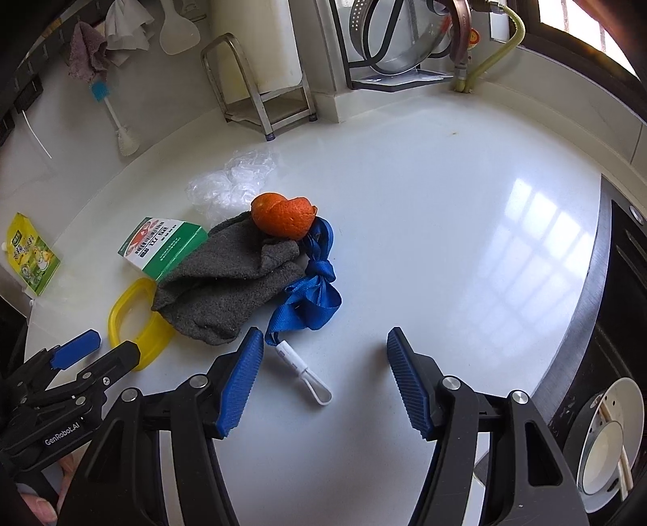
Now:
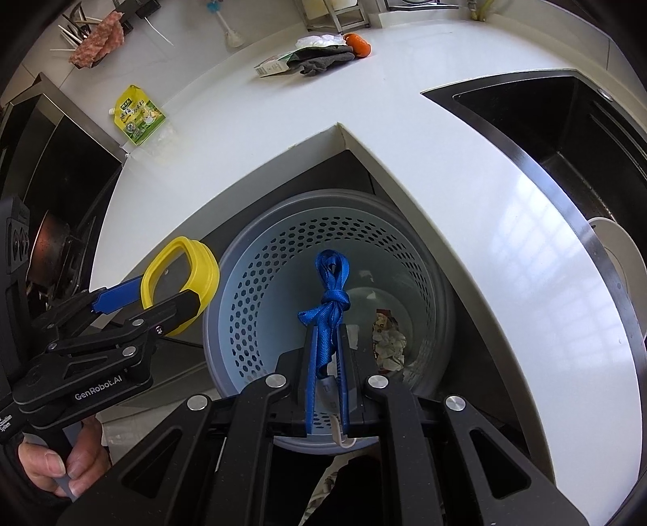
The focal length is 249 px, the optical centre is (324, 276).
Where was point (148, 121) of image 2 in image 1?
[42, 266]
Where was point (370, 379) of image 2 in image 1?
on the gripper
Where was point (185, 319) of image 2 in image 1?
moved
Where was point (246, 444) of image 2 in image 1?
on the gripper
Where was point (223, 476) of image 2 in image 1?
on the gripper
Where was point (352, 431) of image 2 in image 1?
on the gripper
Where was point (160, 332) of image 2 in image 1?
on the gripper
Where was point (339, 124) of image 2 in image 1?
out of view
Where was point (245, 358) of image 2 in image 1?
out of view
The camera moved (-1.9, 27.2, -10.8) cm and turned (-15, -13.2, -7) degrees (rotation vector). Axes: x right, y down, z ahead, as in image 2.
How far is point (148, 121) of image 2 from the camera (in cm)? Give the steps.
Same point in image 1: (42, 266)
Lens distortion: too large to triangulate
Depth by eye ≈ 47.7 cm
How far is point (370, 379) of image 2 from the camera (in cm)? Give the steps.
Same point in image 1: it moves with the camera, so can't triangulate
Depth by eye ≈ 7.8 cm
